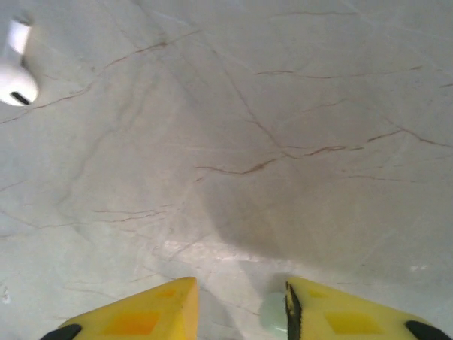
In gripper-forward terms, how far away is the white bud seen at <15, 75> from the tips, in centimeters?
Around 4.7 centimeters forward.

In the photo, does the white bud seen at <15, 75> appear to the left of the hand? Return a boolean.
True

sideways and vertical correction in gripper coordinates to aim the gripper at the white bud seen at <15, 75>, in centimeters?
Go 8.4 centimeters left and 6.0 centimeters up.

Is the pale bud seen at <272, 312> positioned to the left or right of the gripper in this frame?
Going by the photo, right.

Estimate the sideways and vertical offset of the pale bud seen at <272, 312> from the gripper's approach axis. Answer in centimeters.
It's 1.2 centimeters right and 2.4 centimeters down in the gripper's frame.

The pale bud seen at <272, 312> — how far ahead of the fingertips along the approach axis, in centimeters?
I'd say 1.3 centimeters.

